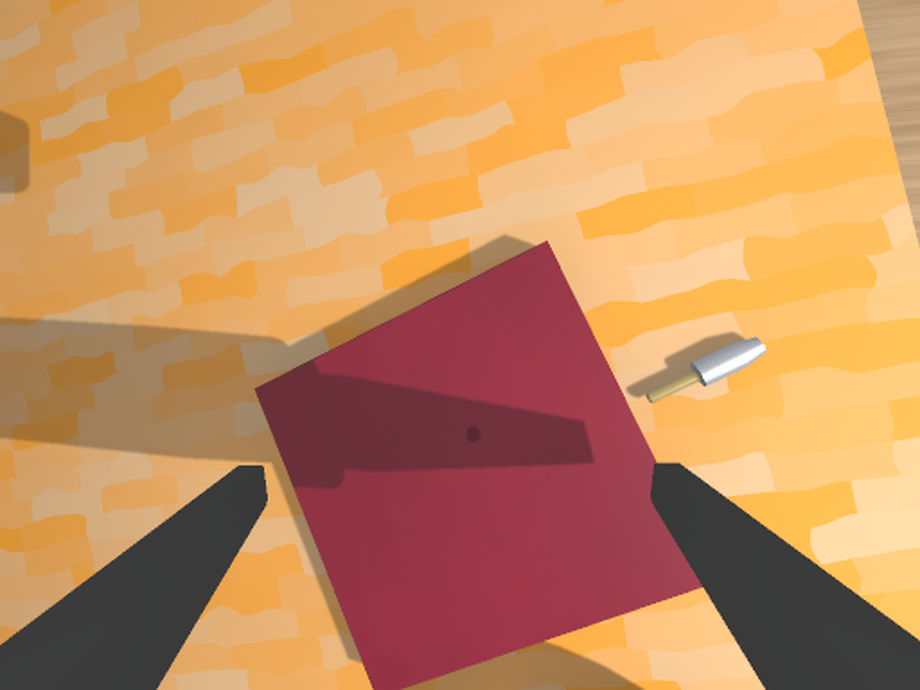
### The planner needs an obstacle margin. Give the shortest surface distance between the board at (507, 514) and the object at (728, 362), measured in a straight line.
7 millimetres

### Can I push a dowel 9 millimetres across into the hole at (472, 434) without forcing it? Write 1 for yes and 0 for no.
0

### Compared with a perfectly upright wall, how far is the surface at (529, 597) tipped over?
90°

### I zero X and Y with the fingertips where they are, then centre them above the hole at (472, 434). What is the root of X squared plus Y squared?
8 millimetres

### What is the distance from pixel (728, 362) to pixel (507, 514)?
88 millimetres

